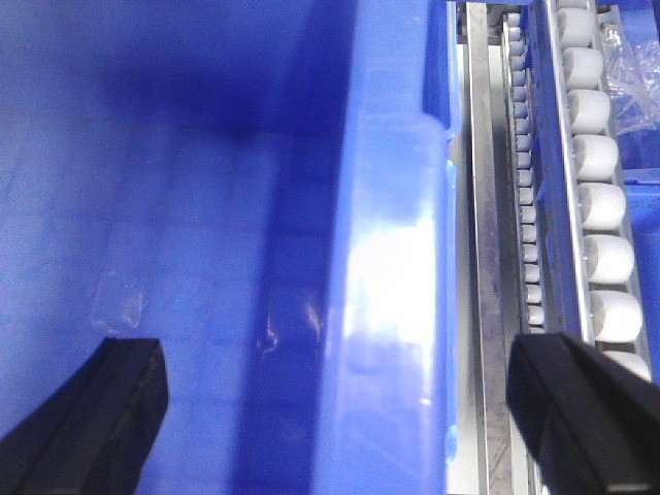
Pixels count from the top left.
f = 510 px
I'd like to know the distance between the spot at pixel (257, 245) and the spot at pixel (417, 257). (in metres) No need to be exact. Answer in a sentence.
The straight-line distance between the spot at pixel (257, 245) and the spot at pixel (417, 257) is 0.17 m.
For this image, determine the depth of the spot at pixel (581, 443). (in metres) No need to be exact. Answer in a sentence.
The camera sees the spot at pixel (581, 443) at a depth of 0.08 m.
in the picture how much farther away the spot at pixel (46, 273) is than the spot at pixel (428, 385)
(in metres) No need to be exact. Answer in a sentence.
The spot at pixel (46, 273) is more remote from the camera than the spot at pixel (428, 385) by 0.16 m.
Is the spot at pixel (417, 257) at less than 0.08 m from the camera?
no
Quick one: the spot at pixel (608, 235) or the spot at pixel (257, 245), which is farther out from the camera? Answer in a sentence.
Given the spot at pixel (257, 245) and the spot at pixel (608, 235), the farther one from the lens is the spot at pixel (608, 235).
